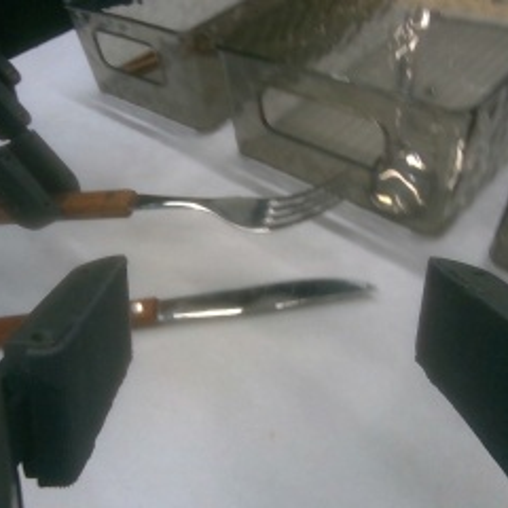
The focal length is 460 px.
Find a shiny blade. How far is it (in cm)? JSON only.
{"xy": [284, 295], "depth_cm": 23.2}
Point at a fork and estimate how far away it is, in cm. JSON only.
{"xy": [87, 204], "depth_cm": 22.4}
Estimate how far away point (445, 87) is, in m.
0.34
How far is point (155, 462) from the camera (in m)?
0.19
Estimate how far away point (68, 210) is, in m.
0.23
